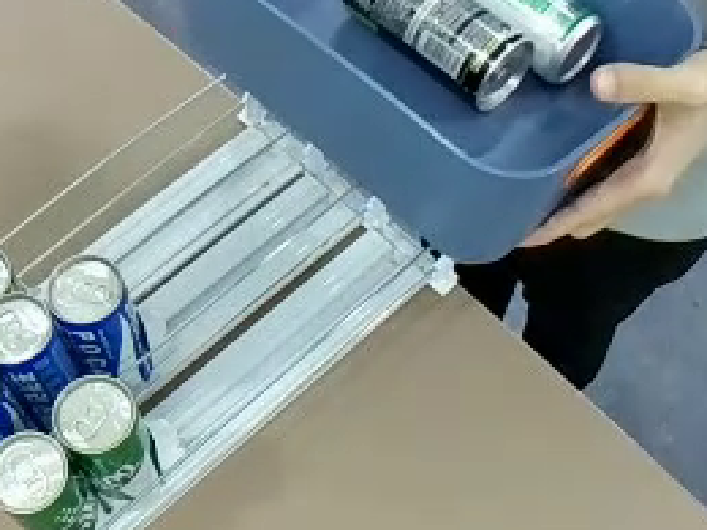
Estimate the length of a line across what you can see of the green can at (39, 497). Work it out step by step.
Physical span ≈ 4.5 cm
Edge pixels: (16, 521), (68, 469)
Span in the image = sqrt((68 - 16)^2 + (521 - 469)^2) = 74 px
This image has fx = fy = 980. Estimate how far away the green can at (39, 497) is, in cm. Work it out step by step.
Depth = focal length * physical span / span in the image = 980 * 4.5 / 74 = 59.6 cm
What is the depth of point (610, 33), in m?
0.575
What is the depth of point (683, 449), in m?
1.657
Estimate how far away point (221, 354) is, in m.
0.748
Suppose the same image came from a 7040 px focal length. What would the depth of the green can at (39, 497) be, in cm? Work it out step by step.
Depth = focal length * physical span / span in the image = 7040 * 4.5 / 74 = 428.1 cm
